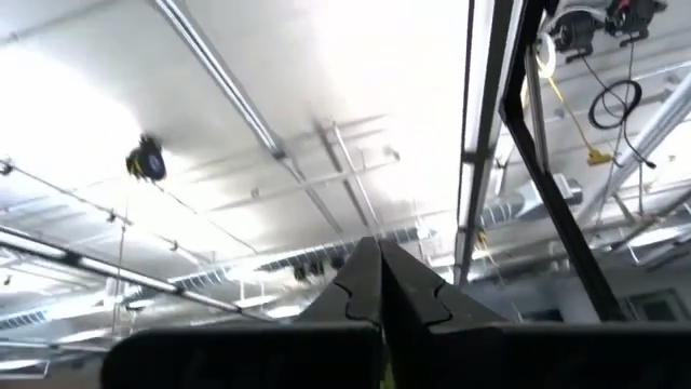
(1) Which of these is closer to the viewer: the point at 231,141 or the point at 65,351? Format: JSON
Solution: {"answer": "point at 231,141"}
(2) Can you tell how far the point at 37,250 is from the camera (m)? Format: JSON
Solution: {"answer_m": 2.16}
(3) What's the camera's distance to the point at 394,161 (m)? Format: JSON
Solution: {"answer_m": 2.91}
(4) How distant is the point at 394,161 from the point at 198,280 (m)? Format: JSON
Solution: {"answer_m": 2.70}
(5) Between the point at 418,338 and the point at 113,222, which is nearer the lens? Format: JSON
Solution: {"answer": "point at 418,338"}
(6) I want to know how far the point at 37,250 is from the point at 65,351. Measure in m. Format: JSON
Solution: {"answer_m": 3.00}
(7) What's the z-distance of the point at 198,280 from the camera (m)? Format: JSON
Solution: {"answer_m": 4.02}
